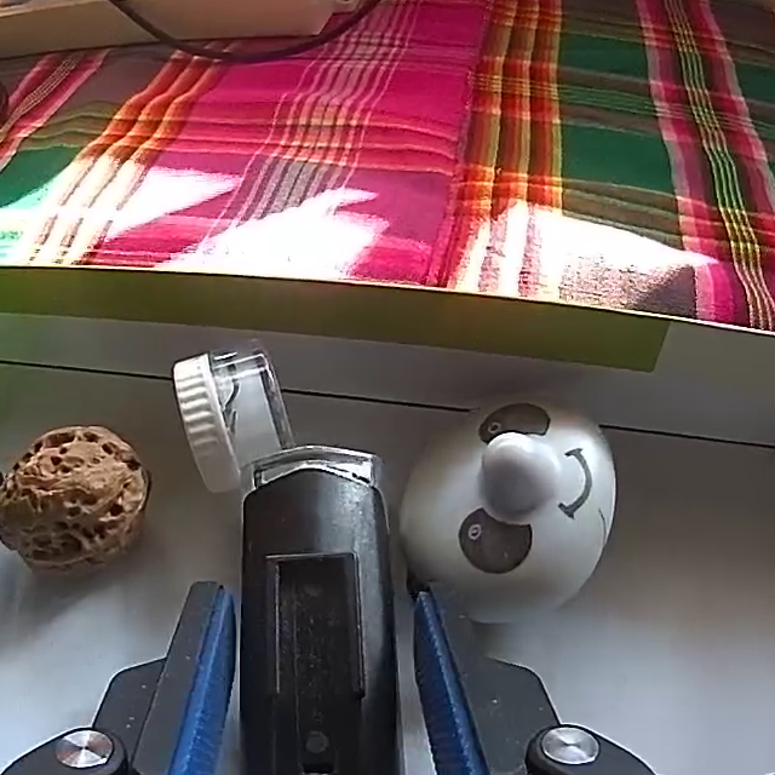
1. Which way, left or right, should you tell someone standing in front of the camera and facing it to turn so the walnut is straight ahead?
right
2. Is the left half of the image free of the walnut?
no
